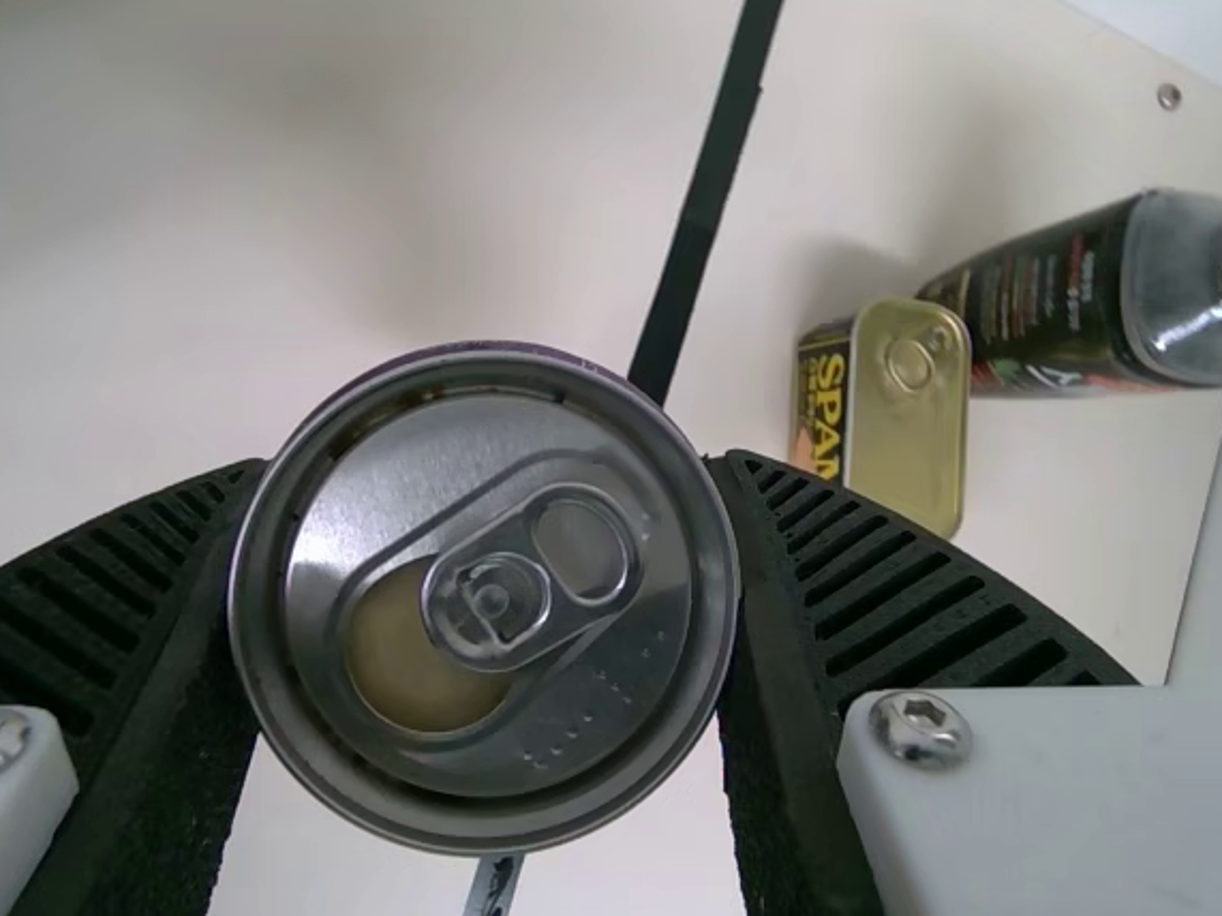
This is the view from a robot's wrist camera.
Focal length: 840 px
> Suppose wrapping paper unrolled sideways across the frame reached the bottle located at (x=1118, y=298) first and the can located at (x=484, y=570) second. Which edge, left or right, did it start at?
Right.
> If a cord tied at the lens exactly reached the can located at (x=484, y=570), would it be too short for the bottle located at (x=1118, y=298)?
Yes.
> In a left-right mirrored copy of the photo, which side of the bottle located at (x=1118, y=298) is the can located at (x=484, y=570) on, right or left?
Right.
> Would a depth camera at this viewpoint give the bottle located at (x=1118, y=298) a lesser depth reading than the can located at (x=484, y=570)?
No.
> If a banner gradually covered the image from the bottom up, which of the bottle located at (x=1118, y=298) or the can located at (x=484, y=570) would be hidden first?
The can.
